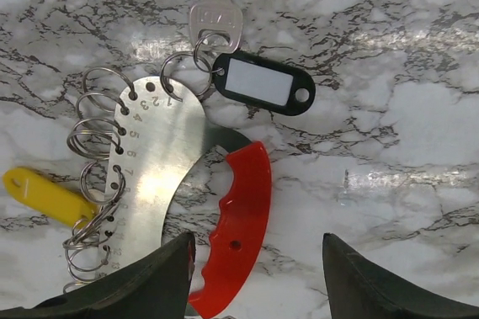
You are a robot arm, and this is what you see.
To lose sight of the yellow-tagged key at <30, 188> as quickly as possible by panning, which way should the camera go, left or right? -> Right
Looking at the front of a transparency of this image, is the yellow-tagged key at <30, 188> on the left or right of the curved red handle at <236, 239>? -> Left
Sweeping upward from the bottom border of the picture, would the yellow-tagged key at <30, 188> be reached before the curved red handle? -> No
